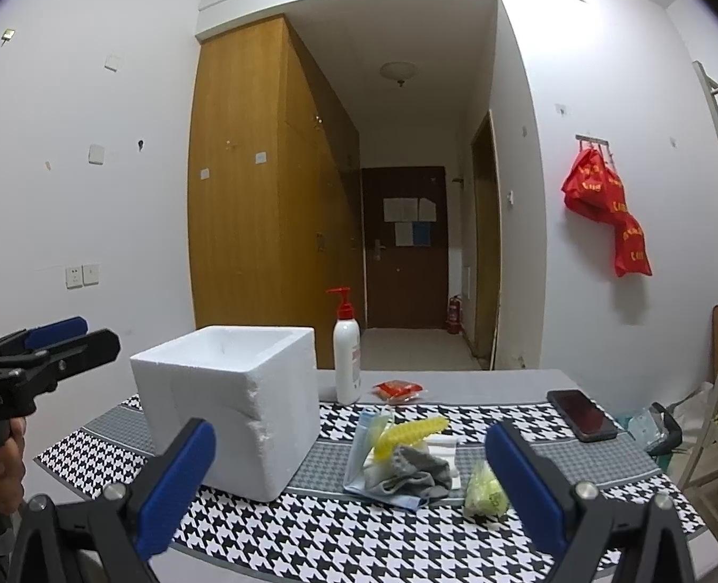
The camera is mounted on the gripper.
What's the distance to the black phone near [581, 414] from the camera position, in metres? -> About 0.406 metres
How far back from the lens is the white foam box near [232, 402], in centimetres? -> About 27.5 centimetres
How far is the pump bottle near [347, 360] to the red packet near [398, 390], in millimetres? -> About 103 millimetres
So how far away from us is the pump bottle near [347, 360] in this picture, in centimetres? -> About 52.8 centimetres
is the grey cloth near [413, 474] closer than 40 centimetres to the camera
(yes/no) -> Yes
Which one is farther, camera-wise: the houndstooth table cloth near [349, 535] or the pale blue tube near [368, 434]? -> The pale blue tube
